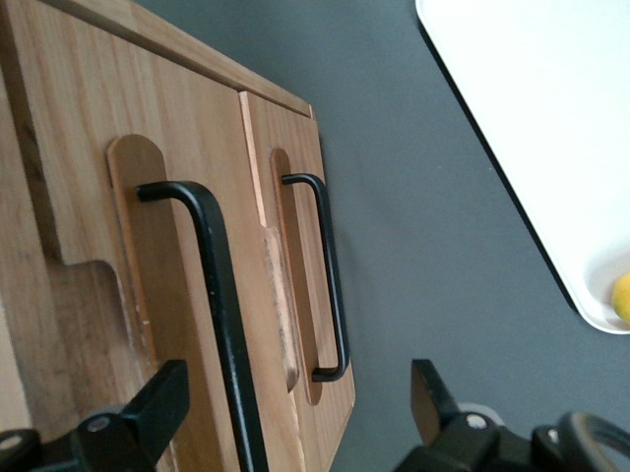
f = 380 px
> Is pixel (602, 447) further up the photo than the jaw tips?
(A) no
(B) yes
A
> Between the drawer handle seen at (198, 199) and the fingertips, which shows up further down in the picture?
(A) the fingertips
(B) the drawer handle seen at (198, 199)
A
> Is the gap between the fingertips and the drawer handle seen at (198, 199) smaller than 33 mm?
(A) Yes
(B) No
B
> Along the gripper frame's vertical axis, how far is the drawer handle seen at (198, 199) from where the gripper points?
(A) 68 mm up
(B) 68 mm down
A
